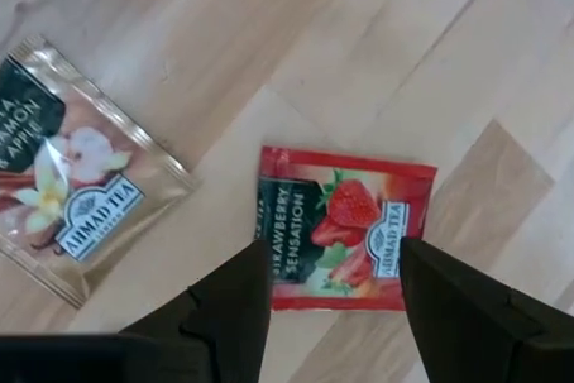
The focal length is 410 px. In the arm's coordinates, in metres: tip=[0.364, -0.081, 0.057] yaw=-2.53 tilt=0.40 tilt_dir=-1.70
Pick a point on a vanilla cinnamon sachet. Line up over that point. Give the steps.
Vanilla cinnamon sachet: at (46, 163)
Spot straight below the gripper: (288, 226)
Gap right in the image ≈ -0.086 m
Gap up in the image ≈ 0.025 m
Image right, in the arm's axes = (cos(yaw), sin(yaw)) = (cos(-2.53), sin(-2.53)) = (-0.819, -0.574)
Image up, in the arm's axes = (-sin(yaw), cos(yaw)) = (0.574, -0.819)
Move = gap right * image right + gap up * image up = -0.086 * (-0.819, -0.574) + 0.025 * (0.574, -0.819) = (0.085, 0.029) m
Goal = tip + move = (0.364, -0.081) + (0.085, 0.029) = (0.449, -0.052) m
Length of the move = sqrt(0.085^2 + 0.029^2) = 0.090 m
Lined up before the move (within 0.02 m)? 0.090 >= 0.02, so no
